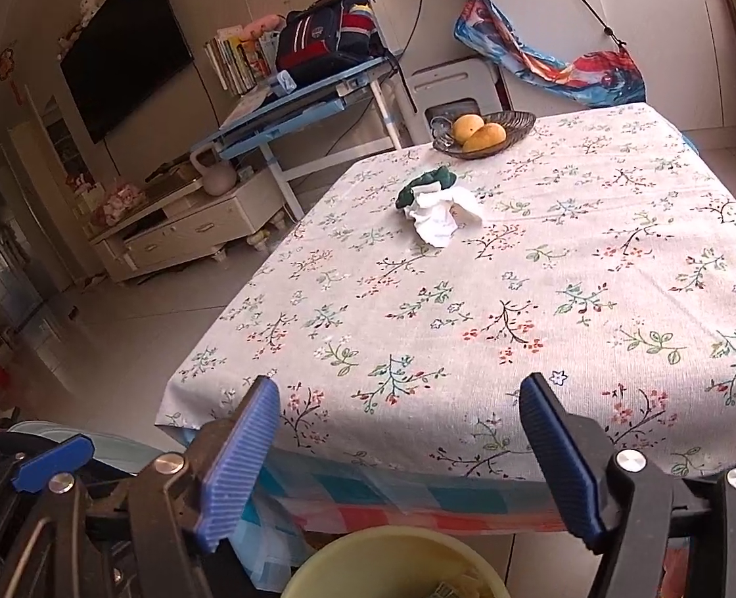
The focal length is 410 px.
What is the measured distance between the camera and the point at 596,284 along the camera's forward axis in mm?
229

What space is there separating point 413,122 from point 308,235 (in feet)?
3.44

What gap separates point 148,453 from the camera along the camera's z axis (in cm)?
64.9

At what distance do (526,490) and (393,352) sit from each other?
137mm

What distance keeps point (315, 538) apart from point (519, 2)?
143.8 cm

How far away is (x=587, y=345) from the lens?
0.642ft

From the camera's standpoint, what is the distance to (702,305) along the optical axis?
0.561 ft

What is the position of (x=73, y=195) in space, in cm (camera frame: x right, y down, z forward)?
(-244.0, -80.1, 258.9)

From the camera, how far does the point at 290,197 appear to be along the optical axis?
5.822 ft

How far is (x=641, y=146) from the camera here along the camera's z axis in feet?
1.12

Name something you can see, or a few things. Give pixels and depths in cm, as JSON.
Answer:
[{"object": "low TV cabinet", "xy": [189, 227], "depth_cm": 187.8}, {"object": "crumpled white tissue", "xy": [438, 217], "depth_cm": 38.0}, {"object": "floral tablecloth", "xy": [531, 299], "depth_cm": 24.8}, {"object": "blue desk", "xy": [301, 108], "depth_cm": 120.4}]

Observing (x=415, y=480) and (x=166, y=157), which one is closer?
(x=415, y=480)

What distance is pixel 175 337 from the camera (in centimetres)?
152.4

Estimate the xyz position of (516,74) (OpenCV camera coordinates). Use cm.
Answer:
(46.0, -70.7, 107.1)

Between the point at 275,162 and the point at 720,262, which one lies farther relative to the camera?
the point at 275,162

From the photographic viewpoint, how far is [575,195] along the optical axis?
1.070ft

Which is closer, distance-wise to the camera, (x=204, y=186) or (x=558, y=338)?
(x=558, y=338)

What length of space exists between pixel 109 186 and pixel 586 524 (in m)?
3.29
